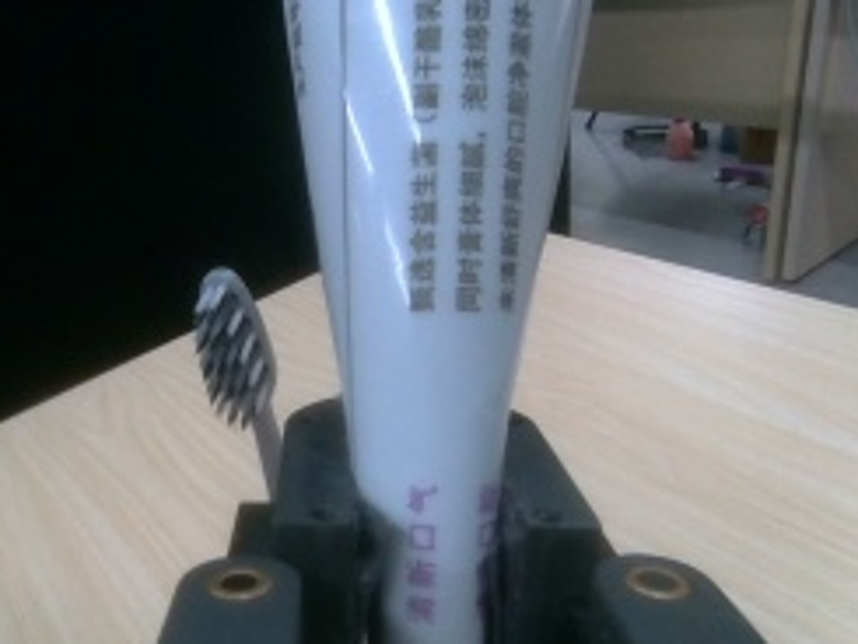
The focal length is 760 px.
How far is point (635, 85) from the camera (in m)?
1.90
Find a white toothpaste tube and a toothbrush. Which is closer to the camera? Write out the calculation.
White toothpaste tube: at (432, 71), depth ~ 6.7 cm
Toothbrush: at (236, 362), depth ~ 14.9 cm
Depths: 6.7 < 14.9
Answer: white toothpaste tube
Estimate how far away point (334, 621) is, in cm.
7.7
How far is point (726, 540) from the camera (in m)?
0.31
